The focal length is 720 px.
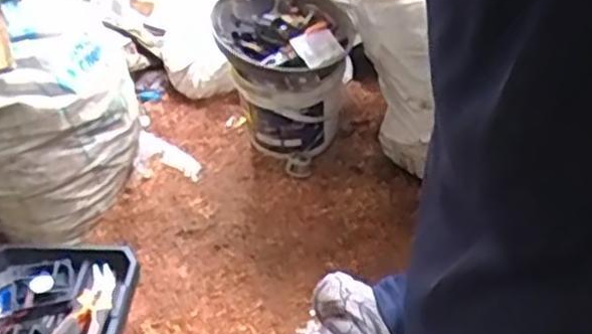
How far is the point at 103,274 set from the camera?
3.451 ft

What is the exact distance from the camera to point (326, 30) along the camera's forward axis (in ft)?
3.97

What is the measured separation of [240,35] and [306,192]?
0.952ft

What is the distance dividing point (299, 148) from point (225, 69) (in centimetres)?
27.4

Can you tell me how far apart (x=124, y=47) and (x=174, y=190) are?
0.47m

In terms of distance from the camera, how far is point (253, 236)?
119.5 cm

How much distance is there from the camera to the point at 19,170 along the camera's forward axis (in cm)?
113.6

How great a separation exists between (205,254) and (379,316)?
2.455ft

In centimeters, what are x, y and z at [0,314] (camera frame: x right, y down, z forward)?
(-41.0, 20.4, 100.9)

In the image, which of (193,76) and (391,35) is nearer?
(391,35)

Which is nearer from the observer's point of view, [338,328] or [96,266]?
[338,328]

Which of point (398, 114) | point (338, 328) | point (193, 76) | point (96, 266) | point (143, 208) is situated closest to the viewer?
point (338, 328)

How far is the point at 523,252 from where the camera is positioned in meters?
0.27

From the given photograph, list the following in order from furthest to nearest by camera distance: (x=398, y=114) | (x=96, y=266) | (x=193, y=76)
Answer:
(x=193, y=76) → (x=398, y=114) → (x=96, y=266)

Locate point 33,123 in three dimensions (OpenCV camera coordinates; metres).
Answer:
(-0.401, -0.067, 1.107)

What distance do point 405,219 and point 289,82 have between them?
30.5 cm

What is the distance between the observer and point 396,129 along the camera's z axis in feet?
3.86

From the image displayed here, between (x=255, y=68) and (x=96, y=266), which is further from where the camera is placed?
(x=255, y=68)

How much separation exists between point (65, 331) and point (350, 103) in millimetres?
729

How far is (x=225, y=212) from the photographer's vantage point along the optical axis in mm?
1230

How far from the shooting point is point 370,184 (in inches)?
50.37

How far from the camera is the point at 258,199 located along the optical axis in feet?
4.08

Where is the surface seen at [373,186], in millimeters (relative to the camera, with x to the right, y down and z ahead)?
(137, 35, 1278)
